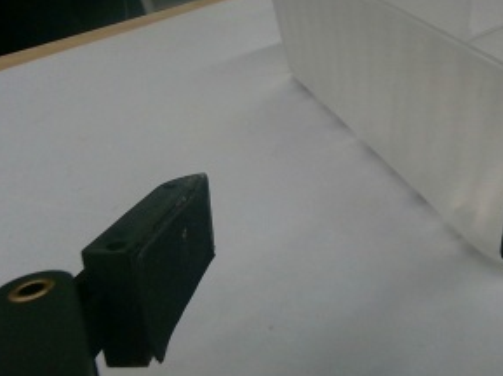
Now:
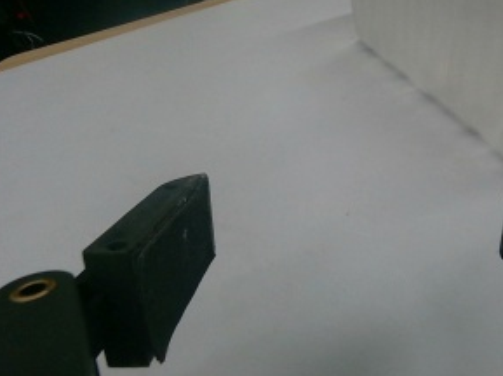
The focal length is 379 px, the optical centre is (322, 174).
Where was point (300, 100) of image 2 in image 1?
[221, 156]
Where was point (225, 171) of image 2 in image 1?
hidden
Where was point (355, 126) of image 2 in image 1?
[286, 192]
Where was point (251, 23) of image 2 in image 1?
[172, 54]
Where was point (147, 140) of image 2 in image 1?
[24, 219]
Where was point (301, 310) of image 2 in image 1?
out of view
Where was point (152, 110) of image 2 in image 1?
[37, 175]
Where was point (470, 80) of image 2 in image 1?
[416, 144]
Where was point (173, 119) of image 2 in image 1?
[62, 187]
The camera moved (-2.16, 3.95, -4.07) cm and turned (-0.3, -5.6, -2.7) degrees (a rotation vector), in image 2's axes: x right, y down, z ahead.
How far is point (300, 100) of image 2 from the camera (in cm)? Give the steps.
In image 1: (221, 156)
Lens distortion: small
With the camera's turn undone = (221, 156) rotated by (0.3, 5.6, 2.7) degrees = (261, 151)
Shift in y = 151 - 100 = 51 px
Pixels from centre = 151 - 174 = -23 px
Depth = (focal length * move down - pixels from centre * move ahead) / shift = (379 * 3.95 - (-23) * (-4.07)) / 51 = (1497.05 - 93.61) / 51 = 1403.44 / 51 = 27.5 cm
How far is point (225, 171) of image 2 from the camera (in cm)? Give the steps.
In image 1: hidden, so can't triangulate
Depth: about 22.9 cm
